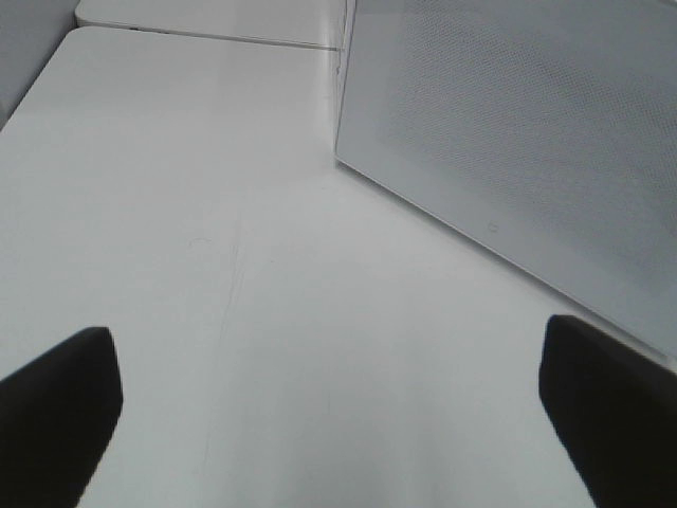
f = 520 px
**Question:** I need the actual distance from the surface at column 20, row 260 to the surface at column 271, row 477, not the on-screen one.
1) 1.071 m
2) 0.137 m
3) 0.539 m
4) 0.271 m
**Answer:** 4

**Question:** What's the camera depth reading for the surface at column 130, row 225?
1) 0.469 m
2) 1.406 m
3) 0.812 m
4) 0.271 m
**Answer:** 1

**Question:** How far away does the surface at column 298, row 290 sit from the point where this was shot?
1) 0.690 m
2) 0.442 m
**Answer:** 2

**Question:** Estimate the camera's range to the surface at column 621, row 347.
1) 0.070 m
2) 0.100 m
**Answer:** 2

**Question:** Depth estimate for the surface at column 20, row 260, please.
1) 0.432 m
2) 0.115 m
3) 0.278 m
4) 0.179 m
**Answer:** 1

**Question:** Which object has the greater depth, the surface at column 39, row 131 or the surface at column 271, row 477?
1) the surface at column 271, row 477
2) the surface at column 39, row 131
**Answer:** 2

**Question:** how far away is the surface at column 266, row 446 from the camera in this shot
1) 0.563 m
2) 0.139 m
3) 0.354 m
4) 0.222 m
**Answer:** 3

